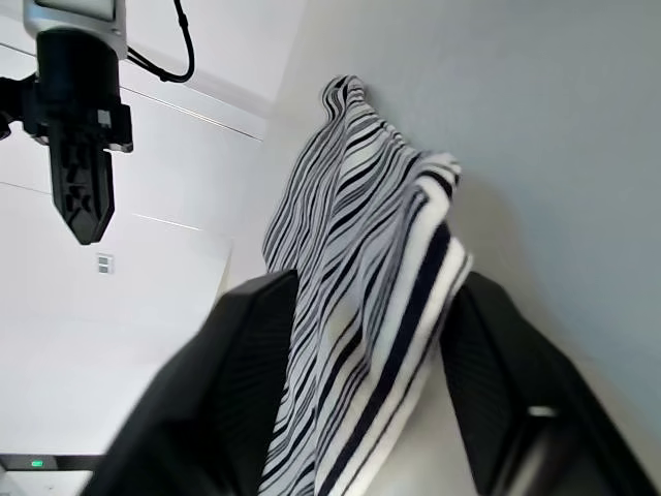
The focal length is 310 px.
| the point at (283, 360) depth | 0.08 metres |
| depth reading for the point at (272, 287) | 0.08 metres |
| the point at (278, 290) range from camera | 0.08 metres |
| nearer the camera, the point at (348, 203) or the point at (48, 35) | the point at (348, 203) |
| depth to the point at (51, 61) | 0.21 metres |
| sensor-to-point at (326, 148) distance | 0.21 metres |
